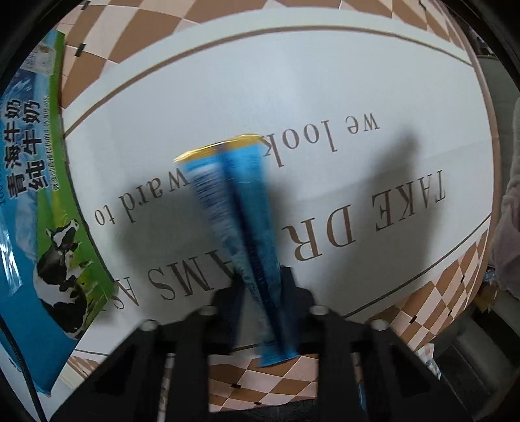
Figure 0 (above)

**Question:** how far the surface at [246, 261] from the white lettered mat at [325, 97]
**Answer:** Looks like 12.4 cm.

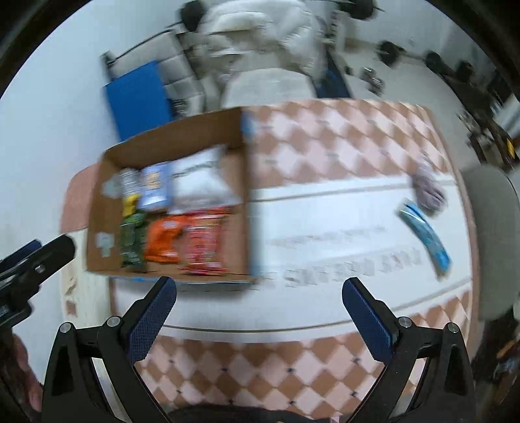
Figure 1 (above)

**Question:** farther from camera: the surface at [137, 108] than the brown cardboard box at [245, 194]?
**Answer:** Yes.

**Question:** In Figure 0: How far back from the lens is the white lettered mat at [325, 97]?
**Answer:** I'd estimate 11.8 cm.

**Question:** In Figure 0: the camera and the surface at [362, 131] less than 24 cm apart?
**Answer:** Yes.

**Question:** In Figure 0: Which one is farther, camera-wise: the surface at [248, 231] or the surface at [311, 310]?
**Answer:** Farther: the surface at [248, 231]

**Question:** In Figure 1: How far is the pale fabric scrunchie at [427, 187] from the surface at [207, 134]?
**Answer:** Just about 42.0 cm.

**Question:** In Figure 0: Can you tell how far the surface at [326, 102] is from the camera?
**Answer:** 12.0 cm, roughly.

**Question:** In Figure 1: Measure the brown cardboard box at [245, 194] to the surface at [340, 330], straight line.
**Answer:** Just about 28.4 cm.

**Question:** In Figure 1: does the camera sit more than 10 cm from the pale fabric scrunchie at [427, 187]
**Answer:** Yes.

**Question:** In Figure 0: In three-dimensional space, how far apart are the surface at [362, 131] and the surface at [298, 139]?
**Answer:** Straight line: 5.3 cm.

